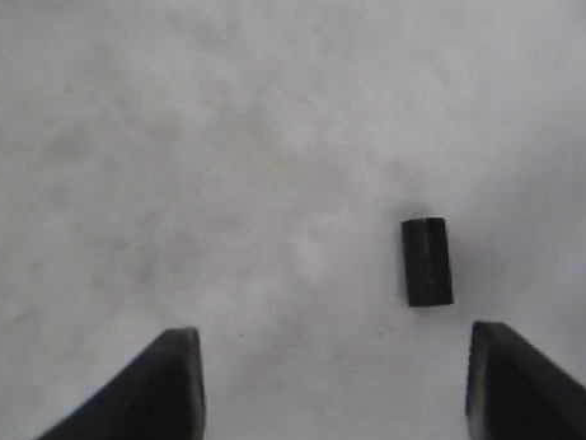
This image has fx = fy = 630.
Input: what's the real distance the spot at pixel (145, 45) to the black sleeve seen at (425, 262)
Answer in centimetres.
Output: Just about 14.4 cm.
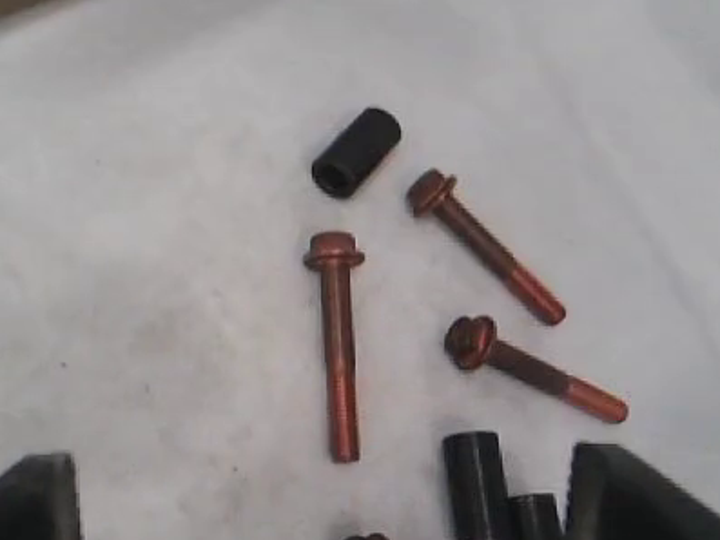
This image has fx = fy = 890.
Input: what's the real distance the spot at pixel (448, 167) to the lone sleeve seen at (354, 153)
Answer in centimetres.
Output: Just about 5.1 cm.
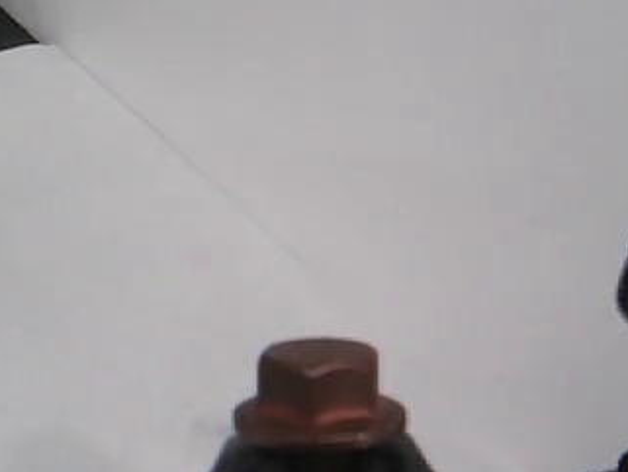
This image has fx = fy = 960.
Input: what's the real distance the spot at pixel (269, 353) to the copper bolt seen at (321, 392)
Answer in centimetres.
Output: Just about 1.0 cm.
